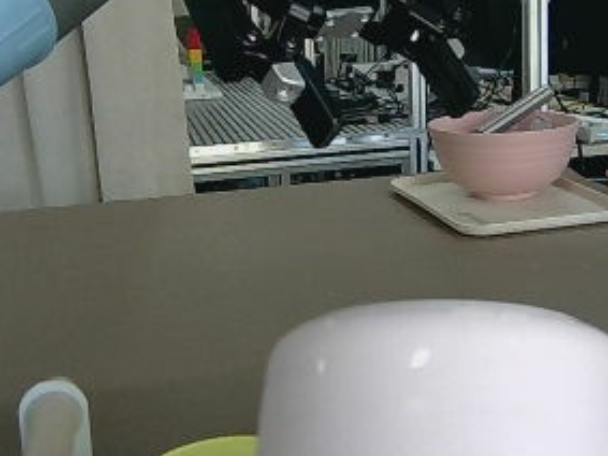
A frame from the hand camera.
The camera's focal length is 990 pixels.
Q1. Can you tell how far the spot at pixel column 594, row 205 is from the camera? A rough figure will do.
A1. 122 centimeters

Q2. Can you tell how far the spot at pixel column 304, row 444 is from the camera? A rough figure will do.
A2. 14 centimeters

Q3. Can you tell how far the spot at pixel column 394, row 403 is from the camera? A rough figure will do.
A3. 13 centimeters

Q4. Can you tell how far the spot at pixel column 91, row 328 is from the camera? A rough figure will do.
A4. 90 centimeters

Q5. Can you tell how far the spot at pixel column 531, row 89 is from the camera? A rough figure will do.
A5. 148 centimeters

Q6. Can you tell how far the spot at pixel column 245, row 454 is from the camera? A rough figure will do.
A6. 30 centimeters

